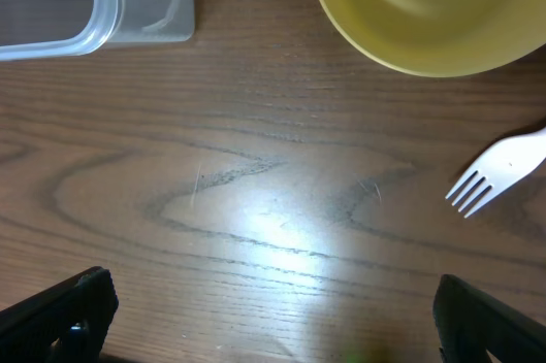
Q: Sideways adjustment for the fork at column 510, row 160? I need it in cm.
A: 13.4 cm to the right
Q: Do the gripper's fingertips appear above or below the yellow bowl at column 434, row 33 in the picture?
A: Below
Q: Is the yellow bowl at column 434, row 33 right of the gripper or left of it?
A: Right
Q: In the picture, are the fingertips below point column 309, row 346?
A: No
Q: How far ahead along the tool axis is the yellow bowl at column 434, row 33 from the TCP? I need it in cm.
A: 12.1 cm
